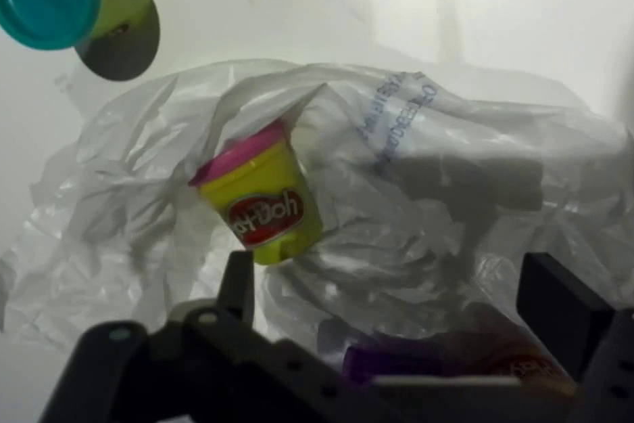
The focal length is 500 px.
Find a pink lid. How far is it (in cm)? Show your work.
Pixel: (246, 153)
Edges: (189, 182), (284, 128)
Span in the image = sqrt((284 - 189)^2 + (182 - 128)^2) = 109 px
Real span: about 4.6 cm
Depth = focal length * real span / span in the image = 500 * 4.6 / 109 = 21.1 cm
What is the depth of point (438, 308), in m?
0.226
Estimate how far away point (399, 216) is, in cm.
21.6
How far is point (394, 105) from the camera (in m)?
0.195
